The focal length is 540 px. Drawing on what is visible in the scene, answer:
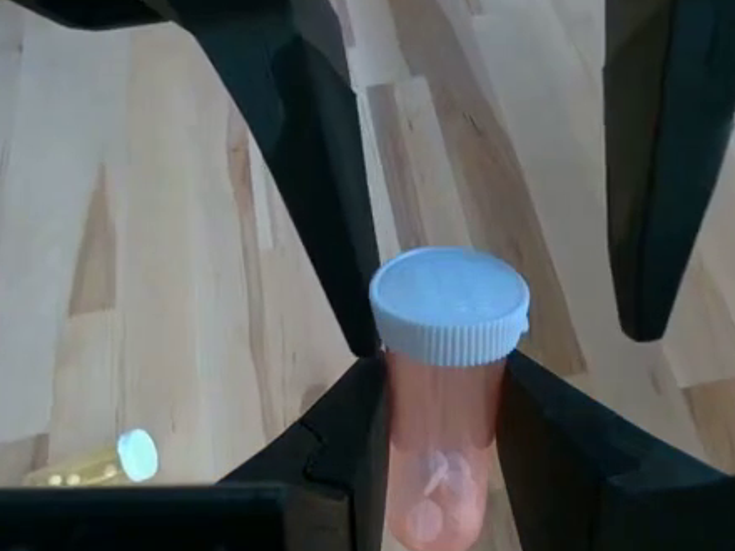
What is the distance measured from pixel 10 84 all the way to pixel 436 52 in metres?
0.329

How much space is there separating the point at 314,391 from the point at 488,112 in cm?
21.8

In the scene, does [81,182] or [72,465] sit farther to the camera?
[81,182]

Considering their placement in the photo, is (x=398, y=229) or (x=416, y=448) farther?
(x=398, y=229)

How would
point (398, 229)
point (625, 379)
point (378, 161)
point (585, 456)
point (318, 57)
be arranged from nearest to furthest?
point (585, 456) → point (318, 57) → point (625, 379) → point (398, 229) → point (378, 161)

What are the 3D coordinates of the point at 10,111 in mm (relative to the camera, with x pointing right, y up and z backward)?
(-268, 124, -418)

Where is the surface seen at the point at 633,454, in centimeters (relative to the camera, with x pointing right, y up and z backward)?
(3.2, -2.1, -6.3)

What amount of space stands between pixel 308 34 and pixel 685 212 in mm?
69

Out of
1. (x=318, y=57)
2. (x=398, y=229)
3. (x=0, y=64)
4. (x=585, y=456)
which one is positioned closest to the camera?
(x=585, y=456)

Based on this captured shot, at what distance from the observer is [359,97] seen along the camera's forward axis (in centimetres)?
38.5

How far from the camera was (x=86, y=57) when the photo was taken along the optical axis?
43.1cm

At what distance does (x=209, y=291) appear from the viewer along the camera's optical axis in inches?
13.36

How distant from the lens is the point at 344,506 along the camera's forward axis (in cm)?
5.8

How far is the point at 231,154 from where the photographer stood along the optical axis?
1.242 feet

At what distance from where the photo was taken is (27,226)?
0.374 metres

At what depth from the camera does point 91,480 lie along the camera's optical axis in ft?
0.984

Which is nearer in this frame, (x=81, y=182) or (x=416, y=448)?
(x=416, y=448)

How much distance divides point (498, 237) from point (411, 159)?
0.080 meters

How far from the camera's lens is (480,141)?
359 millimetres

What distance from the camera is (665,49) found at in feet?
0.247

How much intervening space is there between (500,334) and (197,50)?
1.347 ft

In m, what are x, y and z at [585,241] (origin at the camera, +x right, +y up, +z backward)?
(0.132, 0.021, -0.322)

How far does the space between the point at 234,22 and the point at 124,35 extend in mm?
423
